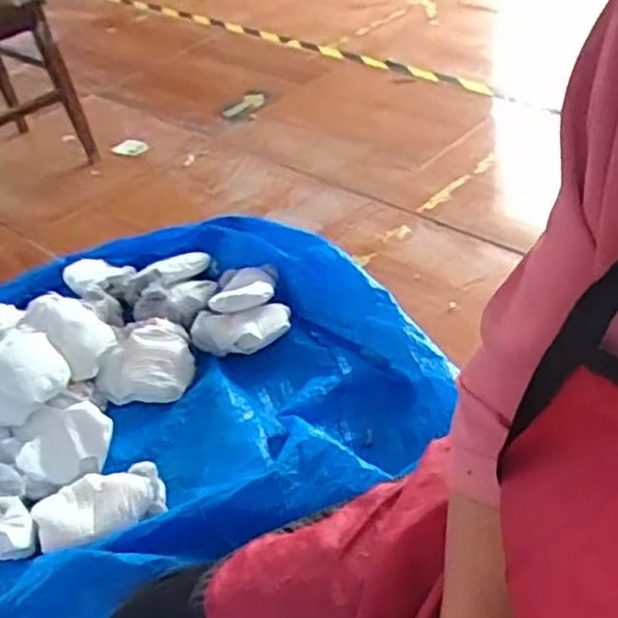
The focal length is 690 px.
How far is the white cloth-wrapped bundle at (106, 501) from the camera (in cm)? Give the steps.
Edges: (36, 533), (164, 484)
True span ≈ 20.5 cm
Span in the image = √((164 - 36)² + (533 - 484)²) = 137 px
Depth = focal length × true span / span in the image = 690 × 20.5 / 137 = 103.2 cm
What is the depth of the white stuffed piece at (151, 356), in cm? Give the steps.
Edges: (101, 361), (195, 361)
True span ≈ 16.9 cm
Span in the image = 195 - 101 = 94 px
Depth = focal length × true span / span in the image = 690 × 16.9 / 94 = 124.1 cm
